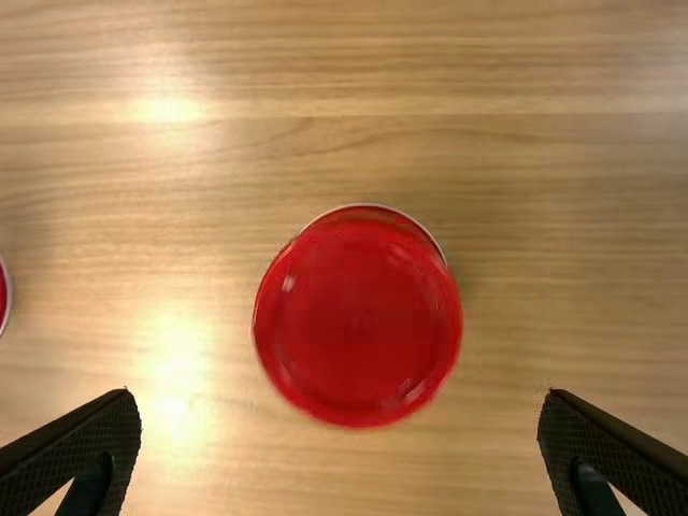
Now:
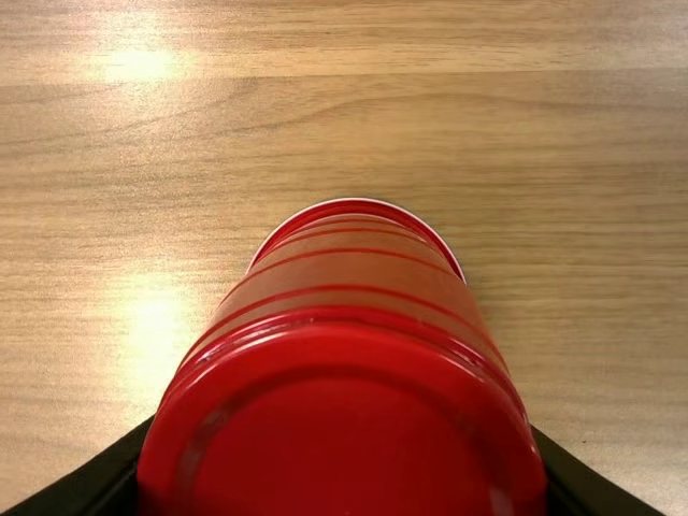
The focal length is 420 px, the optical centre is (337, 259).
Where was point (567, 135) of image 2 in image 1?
[531, 159]
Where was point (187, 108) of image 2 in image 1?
[263, 138]
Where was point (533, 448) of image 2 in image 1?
on the gripper
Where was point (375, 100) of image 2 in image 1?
[395, 134]
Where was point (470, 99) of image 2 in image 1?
[461, 133]
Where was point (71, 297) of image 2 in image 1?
[171, 271]
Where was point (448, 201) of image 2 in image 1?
[447, 204]
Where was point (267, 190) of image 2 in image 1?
[316, 195]
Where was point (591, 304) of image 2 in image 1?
[555, 282]
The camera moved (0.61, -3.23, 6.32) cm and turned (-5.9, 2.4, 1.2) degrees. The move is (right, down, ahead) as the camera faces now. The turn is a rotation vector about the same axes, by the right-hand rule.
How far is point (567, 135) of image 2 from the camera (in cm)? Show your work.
In image 1: (531, 159)
Lens distortion: small
Corrected for the turn = (531, 159) rotated by (5.9, -2.4, -1.2) degrees = (513, 110)
Parallax in x = 513 - 567 = -54 px
Pixels from centre = 513 - 337 = 176 px
Depth = (focal length × move right - pixels from centre × move ahead) / parallax = (420 × 0.61 - 176 × 6.32) / (-54) = (256.2 - 1112.32) / (-54) = -856.12 / (-54) = 15.9 cm
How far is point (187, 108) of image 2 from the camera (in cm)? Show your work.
In image 1: (263, 138)
Lens distortion: small
Corrected for the turn = (263, 138) rotated by (5.9, -2.4, -1.2) degrees = (239, 90)
Parallax in x = 239 - 187 = 52 px
Pixels from centre = 239 - 337 = -98 px
Depth = (focal length × move right - pixels from centre × move ahead) / parallax = (420 × 0.61 - (-98) × 6.32) / 52 = (256.2 - (-619.36)) / 52 = 875.56 / 52 = 16.8 cm
